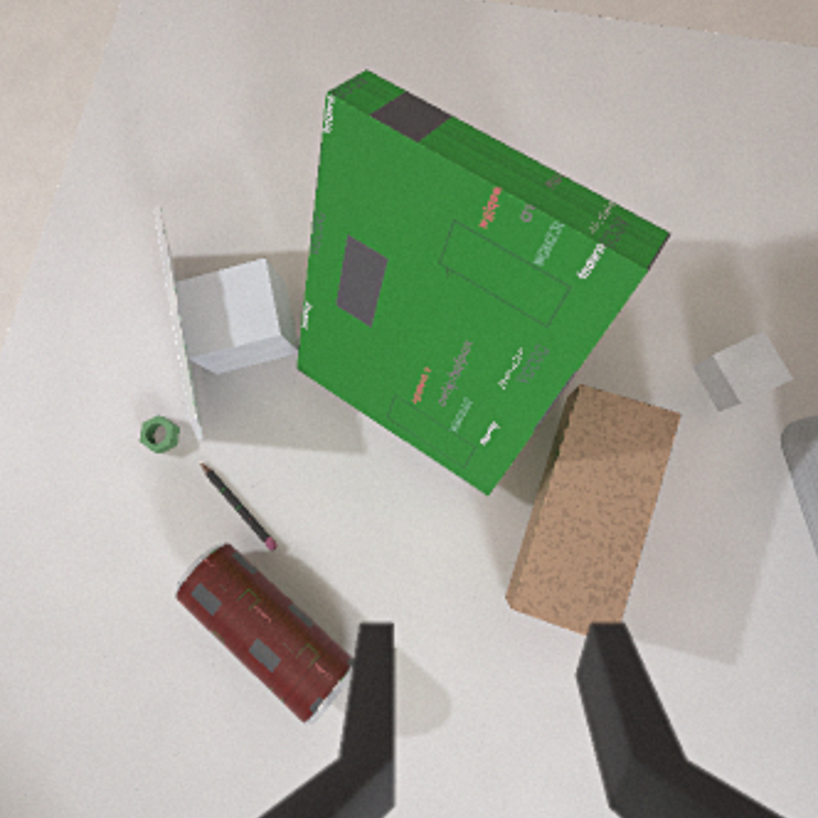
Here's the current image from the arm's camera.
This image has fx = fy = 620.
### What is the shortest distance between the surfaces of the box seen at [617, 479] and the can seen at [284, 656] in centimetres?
11.3

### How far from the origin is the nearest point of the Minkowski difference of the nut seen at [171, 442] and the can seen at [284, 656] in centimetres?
9.0

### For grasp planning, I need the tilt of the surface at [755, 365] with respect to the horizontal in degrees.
0

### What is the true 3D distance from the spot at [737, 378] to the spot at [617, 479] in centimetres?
11.0

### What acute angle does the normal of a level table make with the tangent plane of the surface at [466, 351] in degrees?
32

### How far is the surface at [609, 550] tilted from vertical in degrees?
90

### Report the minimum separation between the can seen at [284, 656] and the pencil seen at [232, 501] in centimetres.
1.7

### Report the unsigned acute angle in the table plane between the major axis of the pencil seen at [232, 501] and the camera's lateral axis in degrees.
46

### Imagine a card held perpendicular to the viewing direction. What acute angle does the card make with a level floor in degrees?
10

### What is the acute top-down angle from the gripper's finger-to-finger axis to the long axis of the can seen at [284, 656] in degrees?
40

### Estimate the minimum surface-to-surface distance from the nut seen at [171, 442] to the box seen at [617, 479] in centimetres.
27.9

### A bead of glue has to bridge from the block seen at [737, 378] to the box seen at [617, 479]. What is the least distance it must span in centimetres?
4.3

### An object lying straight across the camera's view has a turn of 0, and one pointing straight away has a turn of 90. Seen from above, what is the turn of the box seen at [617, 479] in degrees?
72

